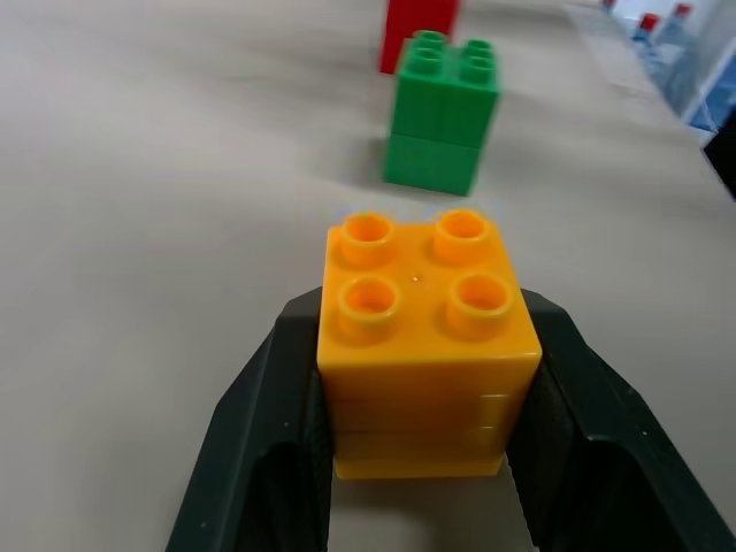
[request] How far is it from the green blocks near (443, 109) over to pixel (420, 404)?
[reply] 0.10 m
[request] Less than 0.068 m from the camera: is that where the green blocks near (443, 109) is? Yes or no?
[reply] no
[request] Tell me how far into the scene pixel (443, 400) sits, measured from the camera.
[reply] 0.07 m
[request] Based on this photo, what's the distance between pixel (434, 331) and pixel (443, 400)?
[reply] 0.01 m
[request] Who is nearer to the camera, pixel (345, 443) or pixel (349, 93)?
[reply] pixel (345, 443)
